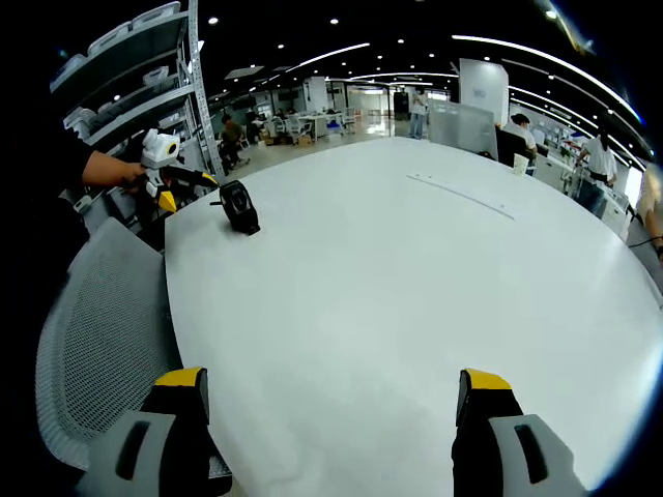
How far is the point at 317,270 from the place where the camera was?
265 mm

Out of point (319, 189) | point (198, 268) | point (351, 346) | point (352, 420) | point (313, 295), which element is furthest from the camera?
point (319, 189)

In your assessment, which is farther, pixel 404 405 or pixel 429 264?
pixel 429 264

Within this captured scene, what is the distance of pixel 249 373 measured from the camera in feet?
0.576

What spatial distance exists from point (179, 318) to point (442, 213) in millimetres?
431

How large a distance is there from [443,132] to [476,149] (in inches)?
8.47

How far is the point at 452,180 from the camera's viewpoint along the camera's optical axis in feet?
1.439

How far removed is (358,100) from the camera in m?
4.506

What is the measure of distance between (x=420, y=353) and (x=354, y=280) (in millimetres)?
110

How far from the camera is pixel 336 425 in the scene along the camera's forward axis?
0.451ft

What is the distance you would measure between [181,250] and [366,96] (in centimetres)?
600.6

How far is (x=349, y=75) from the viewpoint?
4.315 m

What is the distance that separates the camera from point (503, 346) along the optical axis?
15.9 cm

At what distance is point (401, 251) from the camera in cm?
27.6

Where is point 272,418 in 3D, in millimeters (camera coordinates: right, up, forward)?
(-51, -129, 143)

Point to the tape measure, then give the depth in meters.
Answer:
[239, 207], 0.357 meters

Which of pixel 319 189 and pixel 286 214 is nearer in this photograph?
pixel 286 214

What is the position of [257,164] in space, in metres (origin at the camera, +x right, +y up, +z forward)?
(-1.308, 1.681, 3.282)
